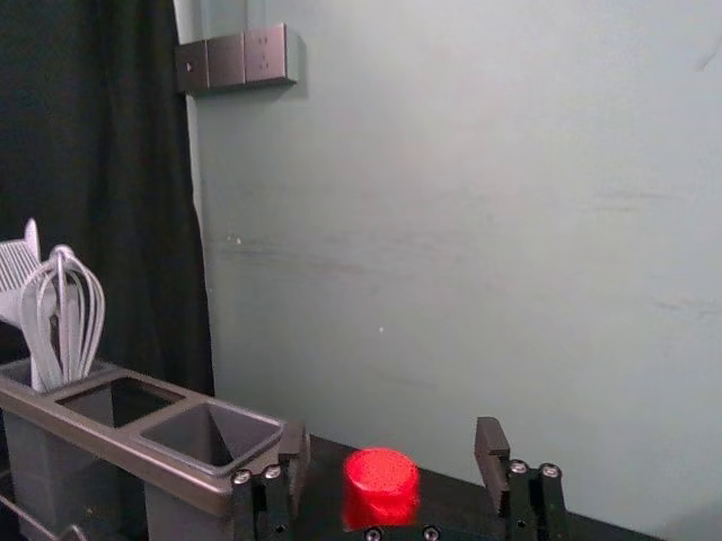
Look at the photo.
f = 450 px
Question: What's the depth to the spot at (588, 444)?
Answer: 25.7 inches

Question: am i right that the spot at (511, 236) is further from camera than the spot at (403, 343)
(yes/no)
Answer: no

Question: Determine whether the spot at (438, 375) is positioned at a distance of less than 60 inches from the camera. (yes/no)
Answer: yes

Question: How far into the scene is the spot at (429, 204), counting from the camera?
Answer: 27.8 inches

Question: Taking depth into account, what's the distance between the spot at (403, 343) and the spot at (511, 236)?
Answer: 10.0 inches

Question: Tell me the distance between the spot at (429, 204) and the spot at (588, 444).
Answer: 17.0 inches

